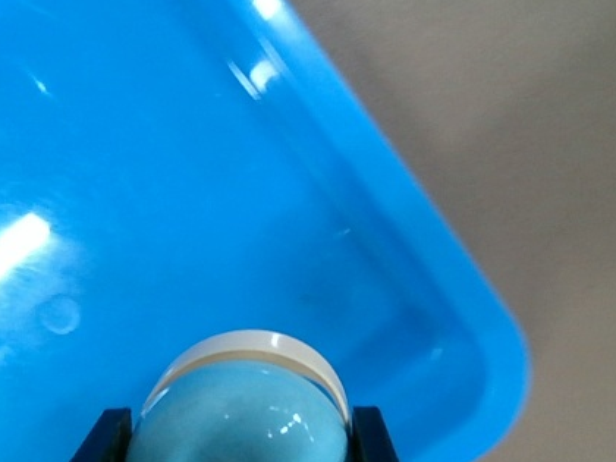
**Is the spot at 270,335 nearer the camera than the spot at 370,311 is?**
yes

**what depth is the spot at 473,194 at
[centimetres]**
about 22.3 centimeters

**How far does the spot at 71,150 lie from the point of view of this shot, in centimetres?**
about 20.7 centimeters

**What depth would a depth sensor at the camera report for the spot at 173,316, in centimetres?**
about 22.1 centimeters

**How far do you reckon the spot at 173,316 is from the spot at 297,125, in centimetres?**
about 8.8 centimeters

